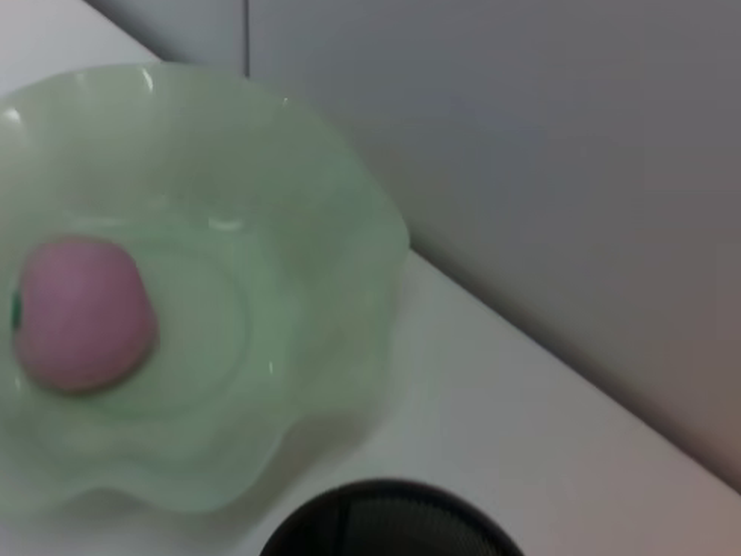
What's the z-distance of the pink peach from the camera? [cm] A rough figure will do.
36
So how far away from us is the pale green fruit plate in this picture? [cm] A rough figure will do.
40
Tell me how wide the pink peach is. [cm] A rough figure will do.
6
